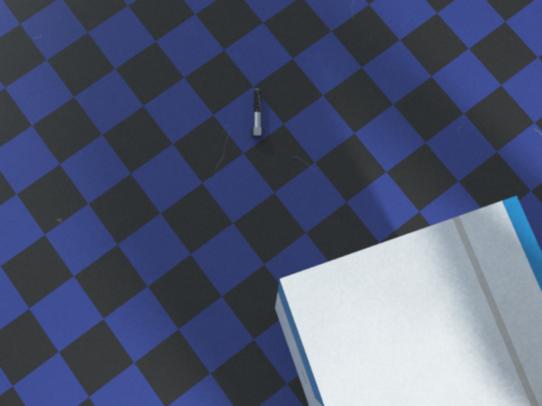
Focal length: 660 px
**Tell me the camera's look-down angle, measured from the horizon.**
78 deg

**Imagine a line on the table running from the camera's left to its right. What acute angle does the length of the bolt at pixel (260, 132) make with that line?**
90 deg

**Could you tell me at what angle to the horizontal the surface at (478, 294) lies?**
0 deg

